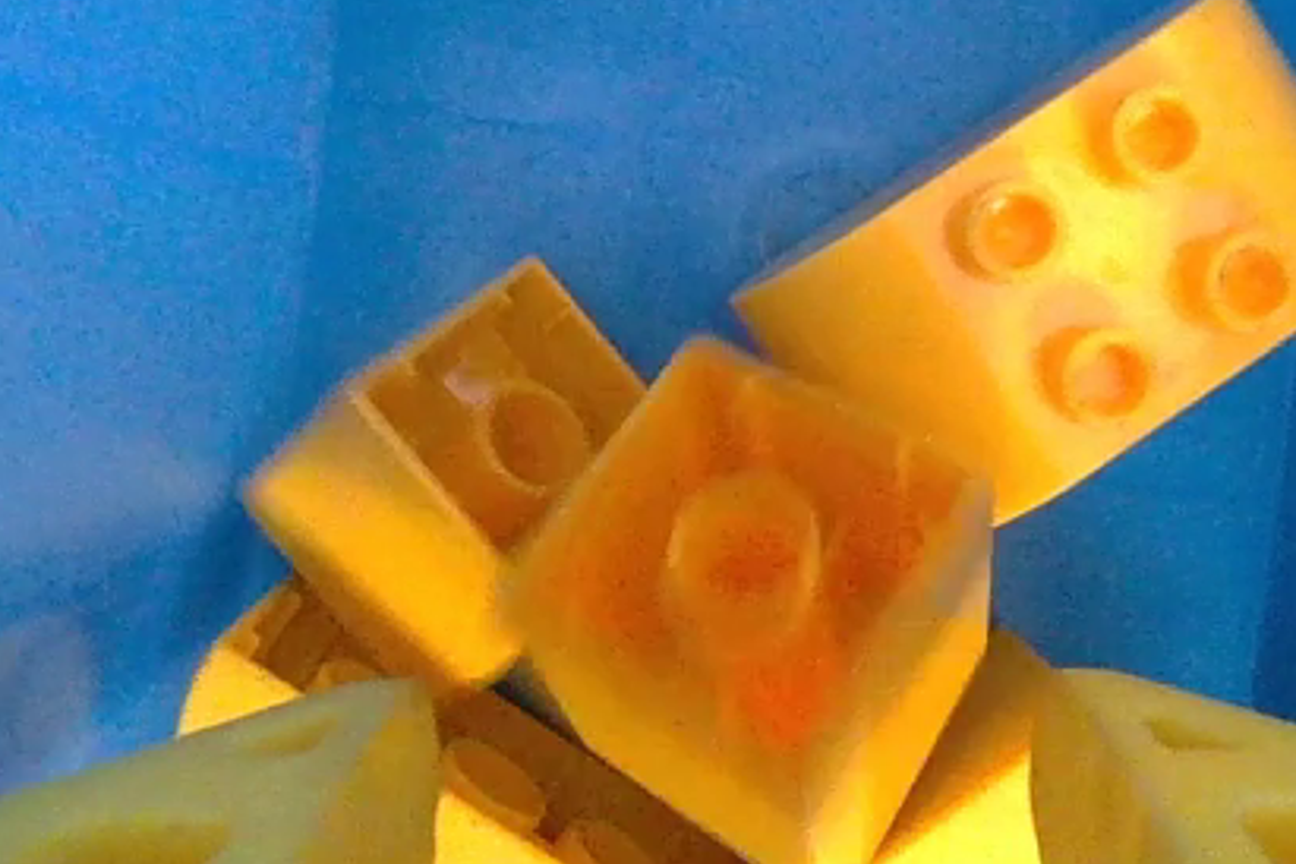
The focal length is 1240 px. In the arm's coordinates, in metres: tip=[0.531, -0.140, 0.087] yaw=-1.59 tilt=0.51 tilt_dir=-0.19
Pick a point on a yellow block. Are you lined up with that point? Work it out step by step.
Yellow block: pixel (1120, 244)
Going straight down, the gripper lands at: (726, 733)
Error right in the picture ≈ 0.038 m
Error up in the picture ≈ 0.040 m
Picture right, in the arm's axes = (cos(yaw), sin(yaw)) = (cos(-1.59), sin(-1.59)) = (-0.019, -1.000)
Picture up, in the arm's axes = (-sin(yaw), cos(yaw)) = (1.000, -0.019)
Move = error right × picture right + error up × picture up = 0.038 × (-0.019, -1.000) + 0.040 × (1.000, -0.019) = (0.039, -0.039) m
Goal = tip + move = (0.531, -0.140) + (0.039, -0.039) = (0.570, -0.179) m
Distance to move = √(0.039² + (-0.039)²) = 0.055 m
Lined up (within 0.02 m)? 0.055 ≥ 0.02, so no
